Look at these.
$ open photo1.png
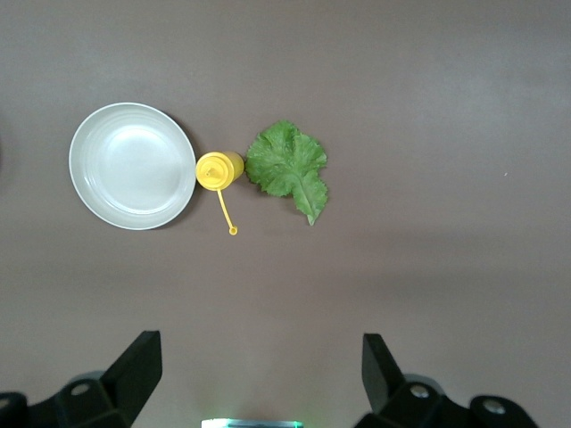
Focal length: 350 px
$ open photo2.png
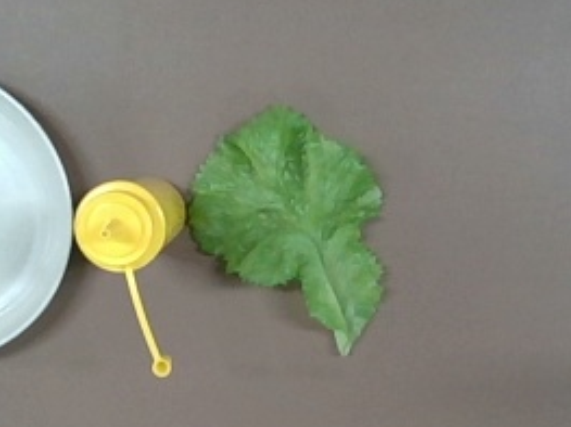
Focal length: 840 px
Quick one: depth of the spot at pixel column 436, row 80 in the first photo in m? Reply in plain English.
Measured from the camera, the spot at pixel column 436, row 80 in the first photo is 0.538 meters away.

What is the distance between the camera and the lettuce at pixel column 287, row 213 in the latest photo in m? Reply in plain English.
The lettuce at pixel column 287, row 213 in the latest photo has a depth from the camera of 0.572 meters.

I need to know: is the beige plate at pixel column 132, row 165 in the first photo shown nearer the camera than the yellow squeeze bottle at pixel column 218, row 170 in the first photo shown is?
No

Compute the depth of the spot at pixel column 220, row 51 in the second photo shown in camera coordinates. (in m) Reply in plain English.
Measured from the camera, the spot at pixel column 220, row 51 in the second photo shown is 0.575 meters away.

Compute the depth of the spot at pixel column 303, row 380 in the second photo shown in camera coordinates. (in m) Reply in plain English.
The spot at pixel column 303, row 380 in the second photo shown has a depth from the camera of 0.592 meters.

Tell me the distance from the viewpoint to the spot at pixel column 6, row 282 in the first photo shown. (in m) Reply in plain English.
The distance between the camera and the spot at pixel column 6, row 282 in the first photo shown comes out to 0.603 meters.

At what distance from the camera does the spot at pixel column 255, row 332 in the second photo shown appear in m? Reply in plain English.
The distance from the camera to the spot at pixel column 255, row 332 in the second photo shown is 0.589 meters.

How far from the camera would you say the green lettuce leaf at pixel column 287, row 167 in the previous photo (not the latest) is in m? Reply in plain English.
The green lettuce leaf at pixel column 287, row 167 in the previous photo (not the latest) appears at a camera distance of 0.553 meters.

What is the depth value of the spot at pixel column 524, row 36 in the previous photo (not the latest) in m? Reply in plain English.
As far as I can tell, the spot at pixel column 524, row 36 in the previous photo (not the latest) is 0.526 meters from the camera.

